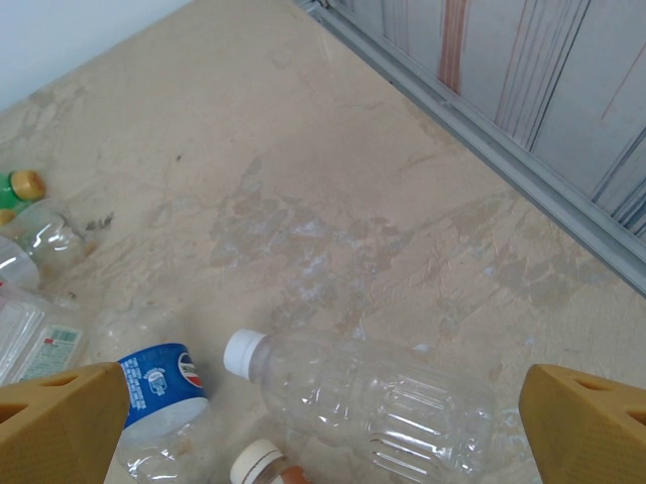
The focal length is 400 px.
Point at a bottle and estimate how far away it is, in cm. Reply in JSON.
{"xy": [414, 418], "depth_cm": 20.7}
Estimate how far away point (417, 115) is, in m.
0.371
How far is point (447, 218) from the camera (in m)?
0.316
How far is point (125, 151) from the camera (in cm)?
42.9
